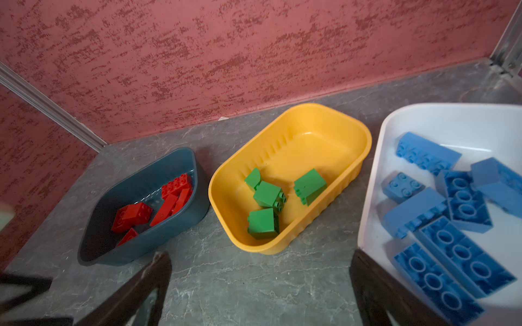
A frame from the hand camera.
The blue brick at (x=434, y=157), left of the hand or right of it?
right

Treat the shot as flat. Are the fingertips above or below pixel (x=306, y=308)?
above

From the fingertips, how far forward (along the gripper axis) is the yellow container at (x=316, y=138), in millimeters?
about 276 millimeters

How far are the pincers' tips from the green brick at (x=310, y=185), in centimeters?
about 19.9 centimeters

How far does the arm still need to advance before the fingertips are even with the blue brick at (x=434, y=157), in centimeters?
about 15.0 centimeters

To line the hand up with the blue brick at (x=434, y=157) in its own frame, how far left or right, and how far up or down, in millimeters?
233 millimeters to the right, then 20 millimeters down

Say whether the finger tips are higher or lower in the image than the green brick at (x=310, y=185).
lower

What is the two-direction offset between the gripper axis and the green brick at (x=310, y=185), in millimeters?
82 millimeters to the right, then 70 millimeters down

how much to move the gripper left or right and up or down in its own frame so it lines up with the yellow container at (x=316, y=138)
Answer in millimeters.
119 millimeters to the right, then 43 millimeters down

